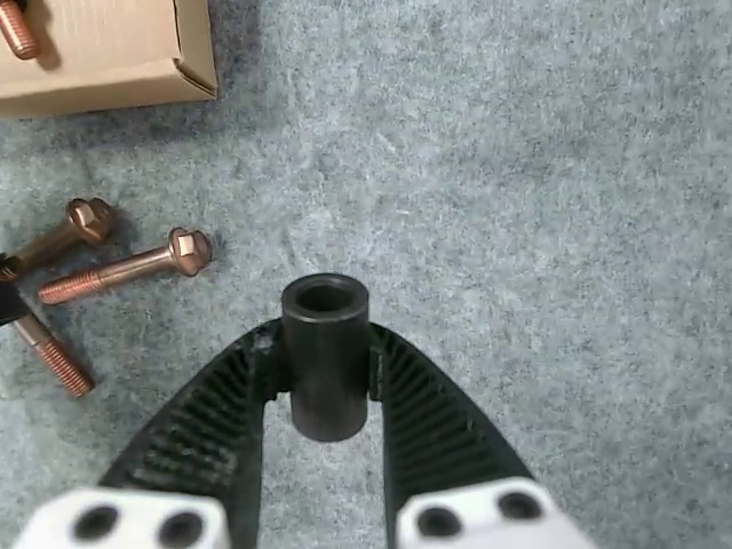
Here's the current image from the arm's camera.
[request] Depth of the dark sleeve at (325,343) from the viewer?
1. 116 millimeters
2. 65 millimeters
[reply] 1
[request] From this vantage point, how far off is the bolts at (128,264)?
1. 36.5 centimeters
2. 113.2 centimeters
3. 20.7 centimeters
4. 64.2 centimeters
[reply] 3
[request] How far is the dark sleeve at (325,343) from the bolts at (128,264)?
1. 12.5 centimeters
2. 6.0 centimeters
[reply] 1
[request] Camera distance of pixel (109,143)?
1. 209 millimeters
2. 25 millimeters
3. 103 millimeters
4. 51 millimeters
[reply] 1
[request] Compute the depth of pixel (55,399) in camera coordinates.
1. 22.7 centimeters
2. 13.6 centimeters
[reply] 1
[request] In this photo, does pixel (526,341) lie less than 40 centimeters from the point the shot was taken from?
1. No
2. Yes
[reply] 2
